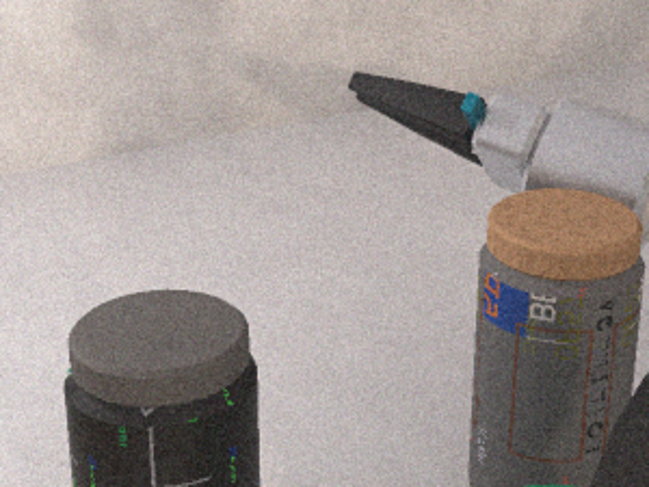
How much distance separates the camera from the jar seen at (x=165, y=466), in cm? About 47.6 centimetres.
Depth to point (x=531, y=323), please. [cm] I'd say 53.2 centimetres.
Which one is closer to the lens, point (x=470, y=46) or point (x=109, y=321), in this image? Point (x=109, y=321), by the look of it.
